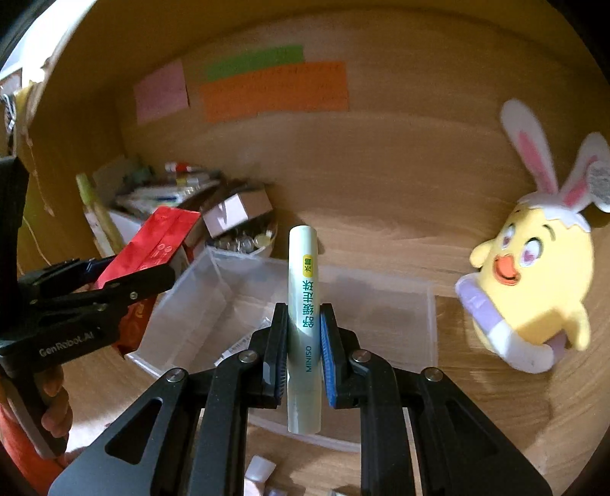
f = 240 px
I need to know: is the point at (391, 374) over 2 inches from the camera? Write 1 for yes and 0 for no. Answer: 1
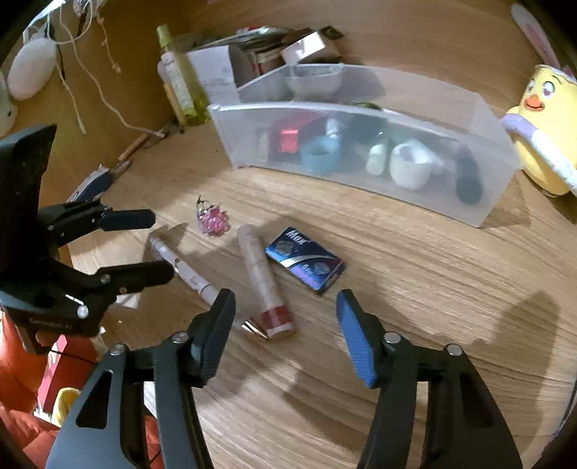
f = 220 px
I need to know: is the point at (318, 355) over 3 inches from the camera? Write 1 for yes and 0 for no. Answer: 1
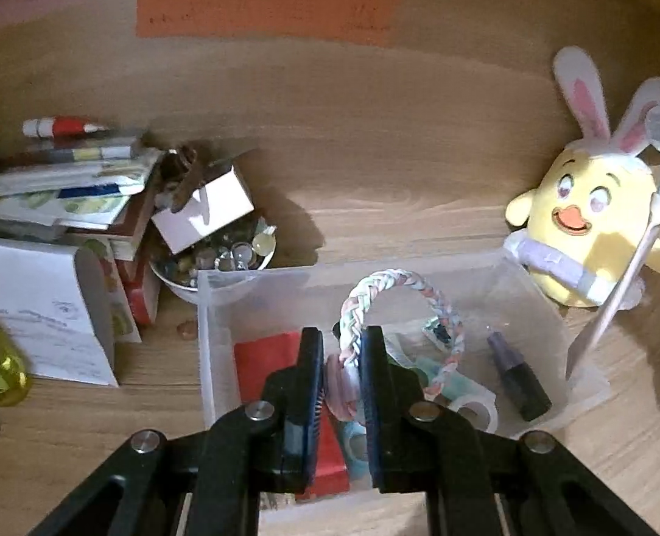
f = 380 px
I need to know: is the point at (567, 127) over 34 inches from the camera? Write 1 for yes and 0 for no. Answer: 0
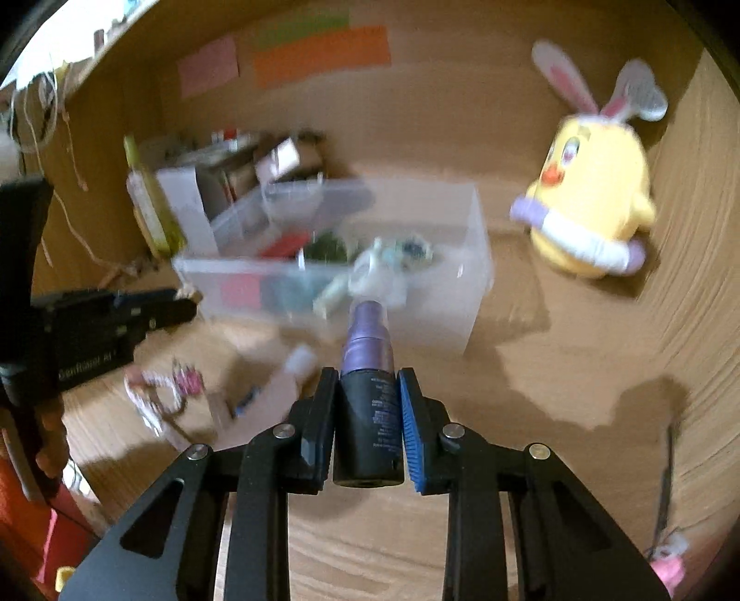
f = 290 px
I need to know: is the point at (421, 110) over 8 inches from the camera? Write 1 for yes and 0 for no. Answer: 1
